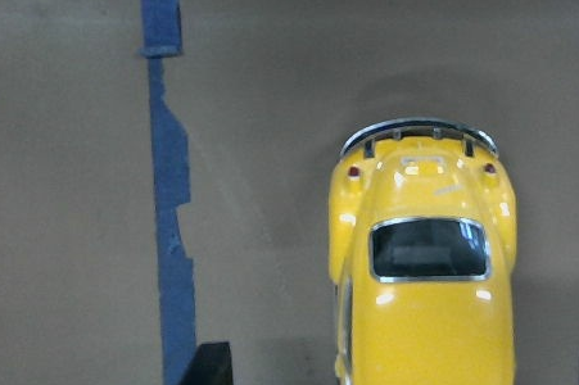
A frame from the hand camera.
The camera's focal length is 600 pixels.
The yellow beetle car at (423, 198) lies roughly 48 mm from the fingertips.
